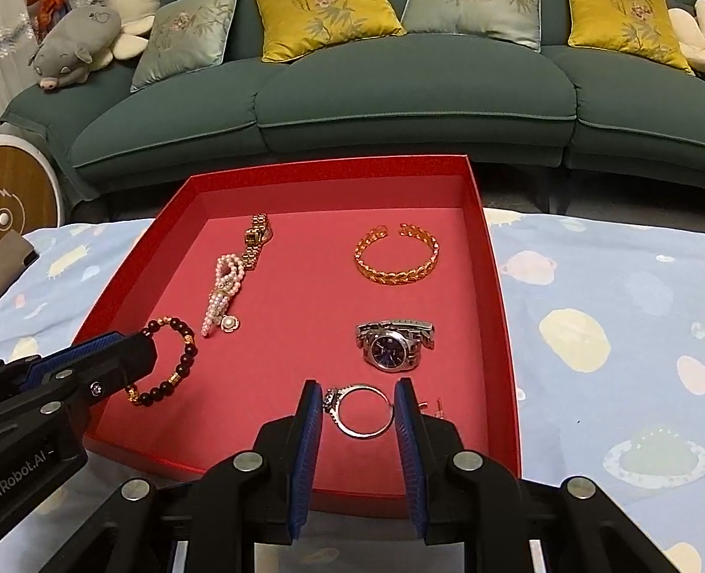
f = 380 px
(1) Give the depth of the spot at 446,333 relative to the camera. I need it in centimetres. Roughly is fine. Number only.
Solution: 21
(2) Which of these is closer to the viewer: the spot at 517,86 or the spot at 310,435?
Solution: spot at 310,435
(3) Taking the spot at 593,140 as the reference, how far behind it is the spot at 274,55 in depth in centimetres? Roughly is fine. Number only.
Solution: 29
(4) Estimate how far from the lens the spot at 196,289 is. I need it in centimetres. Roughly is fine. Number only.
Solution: 27
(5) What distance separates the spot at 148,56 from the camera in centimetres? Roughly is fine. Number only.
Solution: 102
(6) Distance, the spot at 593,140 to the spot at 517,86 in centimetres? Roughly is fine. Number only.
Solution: 20
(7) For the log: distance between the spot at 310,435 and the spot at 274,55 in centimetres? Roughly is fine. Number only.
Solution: 112
